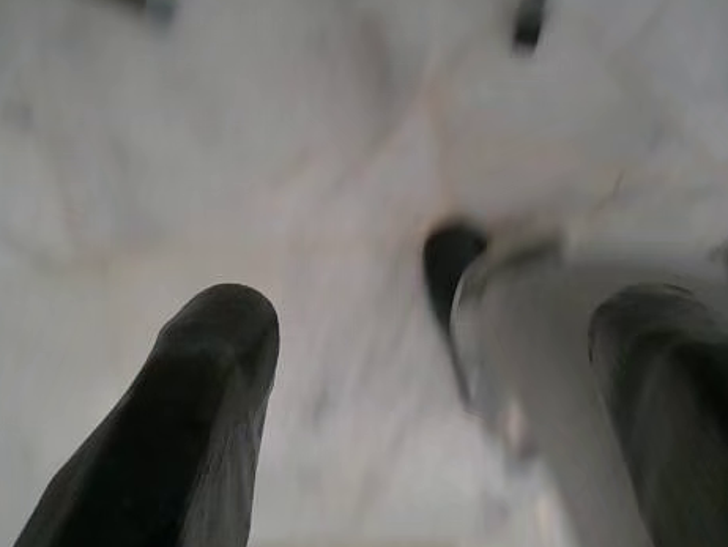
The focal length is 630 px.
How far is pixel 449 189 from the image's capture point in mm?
578

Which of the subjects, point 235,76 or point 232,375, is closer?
point 232,375

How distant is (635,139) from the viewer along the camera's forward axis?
1.860 ft

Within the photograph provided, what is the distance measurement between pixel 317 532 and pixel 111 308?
0.999 ft

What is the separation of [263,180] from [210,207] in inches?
2.21

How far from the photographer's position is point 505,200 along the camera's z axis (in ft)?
1.88

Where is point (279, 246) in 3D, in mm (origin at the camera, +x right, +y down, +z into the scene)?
(-78, -24, 596)

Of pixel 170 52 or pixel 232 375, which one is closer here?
pixel 232 375

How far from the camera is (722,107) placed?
0.56m

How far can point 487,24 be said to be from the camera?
22.19 inches

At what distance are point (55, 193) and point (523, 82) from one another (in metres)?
0.45

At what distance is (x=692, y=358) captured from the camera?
0.07m

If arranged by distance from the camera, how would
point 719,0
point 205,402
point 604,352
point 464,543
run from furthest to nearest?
point 464,543 > point 719,0 > point 604,352 > point 205,402

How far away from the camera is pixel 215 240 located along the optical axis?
602 millimetres

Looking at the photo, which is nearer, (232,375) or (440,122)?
(232,375)

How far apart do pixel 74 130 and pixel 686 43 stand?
0.56 meters

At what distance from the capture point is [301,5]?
0.57 m

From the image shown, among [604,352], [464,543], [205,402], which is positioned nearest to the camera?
[205,402]

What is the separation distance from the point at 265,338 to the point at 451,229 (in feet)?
1.66

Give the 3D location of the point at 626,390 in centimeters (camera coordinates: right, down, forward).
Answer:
(3.7, 1.7, 8.8)

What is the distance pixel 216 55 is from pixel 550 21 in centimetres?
30.1

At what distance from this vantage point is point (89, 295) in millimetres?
623

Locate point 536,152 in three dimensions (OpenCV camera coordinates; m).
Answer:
(0.158, -0.110, 0.574)
